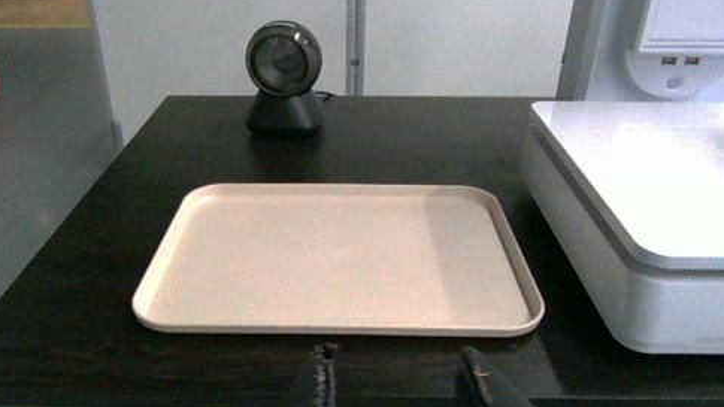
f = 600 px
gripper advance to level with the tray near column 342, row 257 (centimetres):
35.7
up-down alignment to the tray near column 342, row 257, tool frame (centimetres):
down by 20.8
